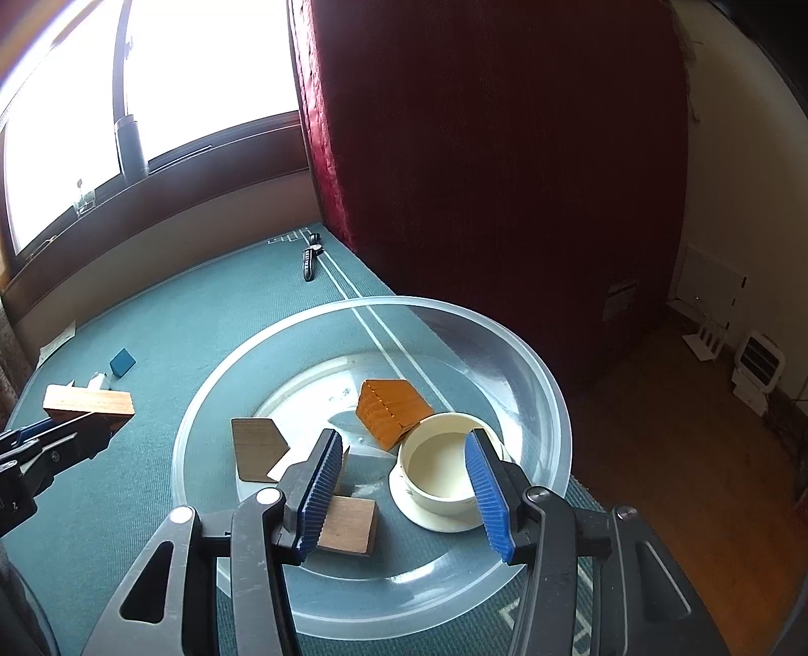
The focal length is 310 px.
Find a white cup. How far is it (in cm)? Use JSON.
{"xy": [430, 454], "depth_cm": 15.3}
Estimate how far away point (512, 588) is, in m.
0.106
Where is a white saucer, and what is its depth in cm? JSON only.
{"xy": [461, 522], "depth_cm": 13.1}
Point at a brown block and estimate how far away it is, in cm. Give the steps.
Position in the image: (391, 406)
Edges: (367, 379), (408, 430)
Span in pixels = √((408 − 367)² + (430 − 379)²) = 65 px
Physical span ≈ 3.1 cm
Depth = focal length × physical span / span in pixels = 310 × 3.1 / 65 = 14.8 cm
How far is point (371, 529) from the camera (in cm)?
12.8
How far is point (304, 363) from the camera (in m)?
0.240
